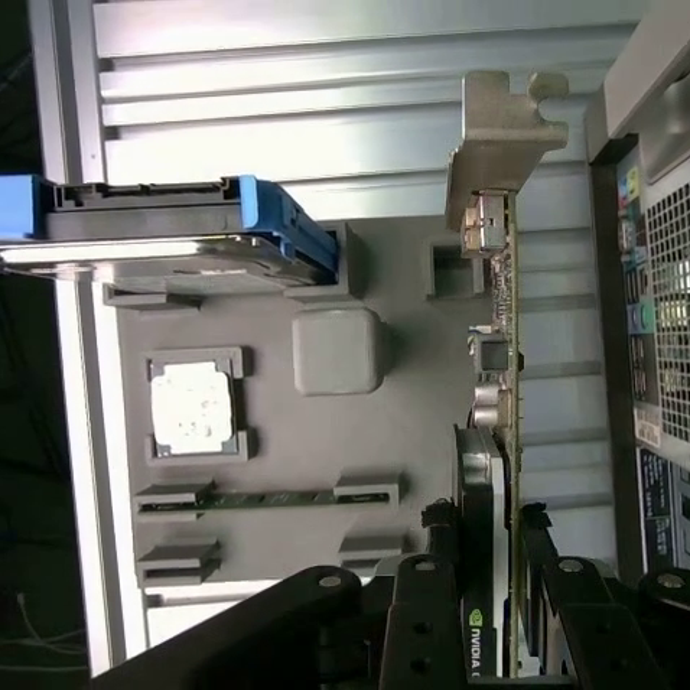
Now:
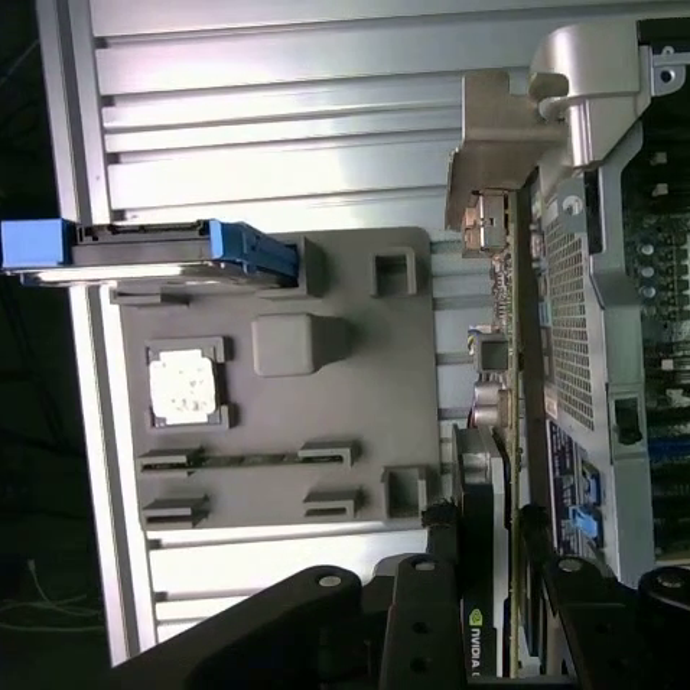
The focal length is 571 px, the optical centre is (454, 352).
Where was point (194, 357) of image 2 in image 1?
[206, 371]
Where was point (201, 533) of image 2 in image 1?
[211, 587]
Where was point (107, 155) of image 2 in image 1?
[105, 129]
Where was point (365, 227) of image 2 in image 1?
[413, 214]
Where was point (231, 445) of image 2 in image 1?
[250, 480]
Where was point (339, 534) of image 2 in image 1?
hidden
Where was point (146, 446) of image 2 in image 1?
[146, 482]
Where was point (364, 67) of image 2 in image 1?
[414, 25]
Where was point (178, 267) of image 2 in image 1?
[194, 243]
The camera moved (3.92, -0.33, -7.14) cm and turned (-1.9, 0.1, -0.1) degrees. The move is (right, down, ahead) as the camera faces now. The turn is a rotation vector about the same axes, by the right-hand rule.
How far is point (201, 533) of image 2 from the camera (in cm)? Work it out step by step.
Match in image 1: (211, 587)
Lens distortion: small
With the camera's turn undone = (211, 587) rotated by (1.9, -0.1, 0.1) degrees = (213, 565)
Parallax in y = 565 − 533 = 32 px
Pixels from centre = 565 − 352 = 213 px
Depth = (focal length × move down − pixels from centre × move ahead) ÷ parallax = (571 × (-0.33) − 213 × (-7.14)) ÷ 32 = (-188.43 − (-1520.82)) ÷ 32 = 1332.39 ÷ 32 = 41.6 cm
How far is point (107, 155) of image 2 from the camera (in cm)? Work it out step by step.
Match in image 1: (105, 129)
Lens distortion: small
With the camera's turn undone = (105, 129) rotated by (1.9, -0.1, 0.1) degrees = (99, 106)
Parallax in y = 106 − 155 = -49 px
Pixels from centre = 106 − 352 = -246 px
Depth = (focal length × move down − pixels from centre × move ahead) ÷ parallax = (571 × (-0.33) − (-246) × (-7.14)) ÷ (-49) = (-188.43 − 1756.44) ÷ (-49) = -1944.87 ÷ (-49) = 39.7 cm
